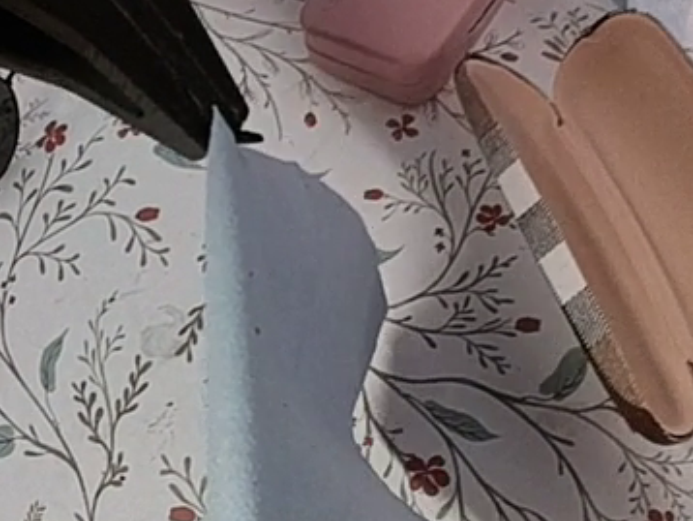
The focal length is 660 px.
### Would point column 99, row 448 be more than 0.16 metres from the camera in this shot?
yes

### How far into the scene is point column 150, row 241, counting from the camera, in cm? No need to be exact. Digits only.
28

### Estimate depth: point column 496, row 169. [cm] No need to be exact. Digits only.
22

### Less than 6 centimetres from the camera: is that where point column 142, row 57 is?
no

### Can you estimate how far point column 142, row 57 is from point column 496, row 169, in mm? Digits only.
143

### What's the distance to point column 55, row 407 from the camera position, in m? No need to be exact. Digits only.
0.25

